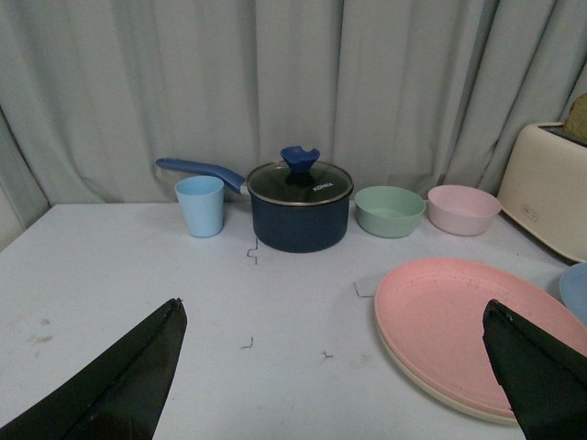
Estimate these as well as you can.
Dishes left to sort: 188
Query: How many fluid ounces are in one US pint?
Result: 16 fluid ounces
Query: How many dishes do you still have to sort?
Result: I have 188 dishes left to sort.
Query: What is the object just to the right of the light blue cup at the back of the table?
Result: It is a dark blue pot with a lid.
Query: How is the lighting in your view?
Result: Soft and even
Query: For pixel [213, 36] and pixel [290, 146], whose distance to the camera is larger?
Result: pixel [290, 146]
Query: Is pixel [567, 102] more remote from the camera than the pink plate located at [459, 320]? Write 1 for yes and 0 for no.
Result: 1
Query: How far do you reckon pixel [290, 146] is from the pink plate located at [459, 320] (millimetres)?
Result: about 383 millimeters
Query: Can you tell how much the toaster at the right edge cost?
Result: No, I can't tell its price from the photo.
